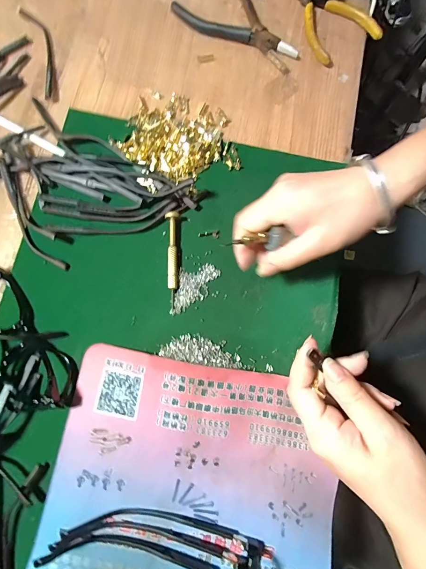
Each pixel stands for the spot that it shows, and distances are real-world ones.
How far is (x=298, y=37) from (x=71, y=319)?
0.408 m

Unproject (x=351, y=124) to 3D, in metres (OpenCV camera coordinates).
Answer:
(0.153, -0.177, 0.335)

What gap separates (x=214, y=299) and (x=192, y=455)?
5.45 inches

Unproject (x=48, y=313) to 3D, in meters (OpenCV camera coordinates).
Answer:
(-0.155, 0.028, 0.288)

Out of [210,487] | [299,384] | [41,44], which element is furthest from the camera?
[41,44]

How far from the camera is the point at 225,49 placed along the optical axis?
352mm

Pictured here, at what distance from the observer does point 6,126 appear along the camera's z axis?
323 mm

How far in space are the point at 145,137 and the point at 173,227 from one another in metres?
0.104

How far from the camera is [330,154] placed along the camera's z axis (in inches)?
12.86

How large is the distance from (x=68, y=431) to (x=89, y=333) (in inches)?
3.35

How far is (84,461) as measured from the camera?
10.43 inches

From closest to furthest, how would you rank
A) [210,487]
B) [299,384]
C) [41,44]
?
[299,384], [210,487], [41,44]

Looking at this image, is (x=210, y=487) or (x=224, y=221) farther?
(x=224, y=221)

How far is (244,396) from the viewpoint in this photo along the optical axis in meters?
0.273

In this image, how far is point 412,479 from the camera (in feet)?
0.580

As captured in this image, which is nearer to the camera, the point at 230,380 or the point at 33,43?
the point at 230,380

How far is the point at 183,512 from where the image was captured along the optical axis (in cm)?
25.7

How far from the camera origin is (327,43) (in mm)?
354

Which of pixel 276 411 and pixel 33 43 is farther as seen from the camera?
pixel 33 43

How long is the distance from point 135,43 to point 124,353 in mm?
356

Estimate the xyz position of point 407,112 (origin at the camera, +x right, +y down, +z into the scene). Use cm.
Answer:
(71.8, -63.2, 111.1)

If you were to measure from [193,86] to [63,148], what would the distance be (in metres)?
0.159

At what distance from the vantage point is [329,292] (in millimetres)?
294
